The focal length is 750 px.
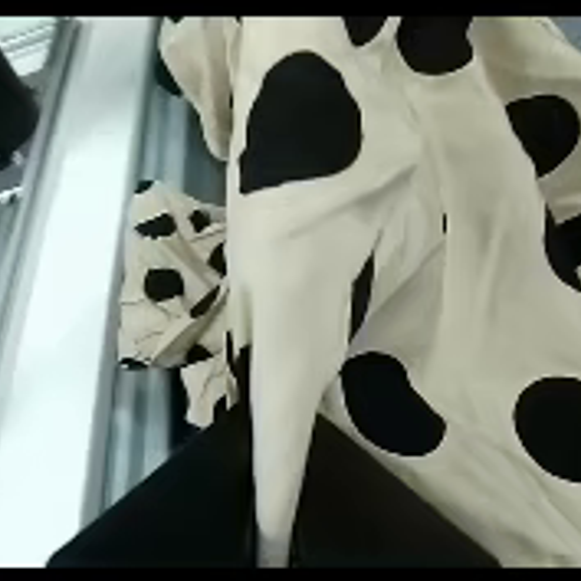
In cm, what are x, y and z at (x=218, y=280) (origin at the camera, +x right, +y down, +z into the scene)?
(-4.0, -0.5, 41.7)

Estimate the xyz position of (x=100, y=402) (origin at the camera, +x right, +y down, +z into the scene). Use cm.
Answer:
(-11.0, 6.4, 42.9)

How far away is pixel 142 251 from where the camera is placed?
0.440 metres

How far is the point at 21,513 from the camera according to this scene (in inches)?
15.37

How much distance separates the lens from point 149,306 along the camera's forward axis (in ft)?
1.369

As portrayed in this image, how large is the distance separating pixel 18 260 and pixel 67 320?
82 millimetres

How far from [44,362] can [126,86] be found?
29.2cm

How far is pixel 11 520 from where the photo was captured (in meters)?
0.389

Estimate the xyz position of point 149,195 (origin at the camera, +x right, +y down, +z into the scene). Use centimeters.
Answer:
(-8.8, -6.0, 47.3)

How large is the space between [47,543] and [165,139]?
0.326 m

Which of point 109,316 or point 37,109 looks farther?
point 37,109

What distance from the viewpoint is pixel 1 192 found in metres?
0.593

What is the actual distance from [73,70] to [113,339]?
349 millimetres

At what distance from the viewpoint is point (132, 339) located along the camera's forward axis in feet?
1.354

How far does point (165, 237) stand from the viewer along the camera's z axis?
0.443 metres

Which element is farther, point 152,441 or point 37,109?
point 37,109

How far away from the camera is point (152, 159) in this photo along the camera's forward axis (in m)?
0.573

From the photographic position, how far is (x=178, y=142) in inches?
22.70

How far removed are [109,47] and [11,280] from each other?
297mm

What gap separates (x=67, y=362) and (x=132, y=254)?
0.080 metres

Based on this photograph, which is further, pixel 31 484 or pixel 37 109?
pixel 37 109
